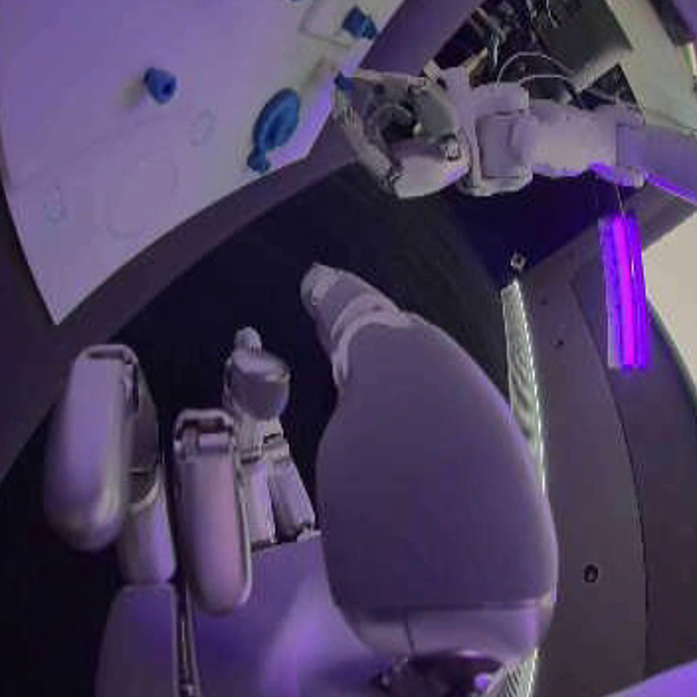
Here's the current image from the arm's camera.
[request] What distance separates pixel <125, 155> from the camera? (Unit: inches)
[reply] 4.5 inches.
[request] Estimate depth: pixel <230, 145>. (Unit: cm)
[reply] 21.3 centimeters.
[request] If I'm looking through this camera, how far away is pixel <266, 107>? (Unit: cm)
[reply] 21.1 centimeters.
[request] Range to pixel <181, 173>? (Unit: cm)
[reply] 17.7 centimeters.
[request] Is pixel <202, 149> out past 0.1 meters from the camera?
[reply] Yes.
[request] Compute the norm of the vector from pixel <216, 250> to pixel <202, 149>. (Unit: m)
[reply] 0.182 meters.
